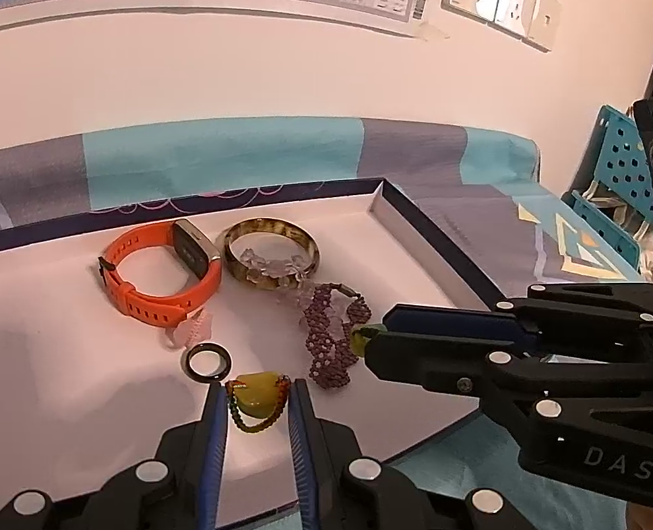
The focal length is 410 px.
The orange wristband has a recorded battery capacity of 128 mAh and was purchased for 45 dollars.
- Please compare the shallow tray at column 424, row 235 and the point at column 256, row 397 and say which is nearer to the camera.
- The point at column 256, row 397
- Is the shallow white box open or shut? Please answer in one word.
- Open
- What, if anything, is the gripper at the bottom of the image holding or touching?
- The gripper has a yellow-green piece with a beaded loop between its jaw tips.
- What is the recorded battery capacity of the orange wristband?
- The recorded battery capacity of the orange wristband is 128 mAh.
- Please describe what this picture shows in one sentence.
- Black robotic grippers are positioned over a shallow white box containing a wristband with a dark display, rings and beaded jewellery, which rests on a patterned cloth.
